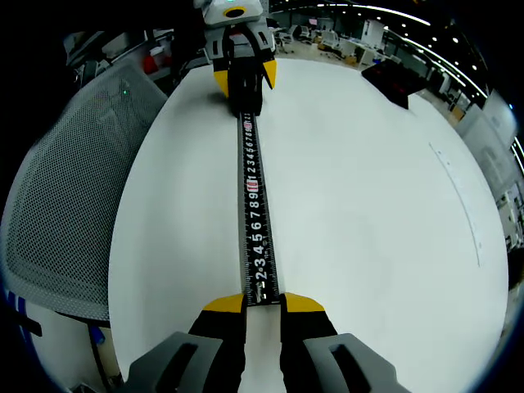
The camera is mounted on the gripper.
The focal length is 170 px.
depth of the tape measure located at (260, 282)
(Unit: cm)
11.7 cm

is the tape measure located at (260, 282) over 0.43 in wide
yes

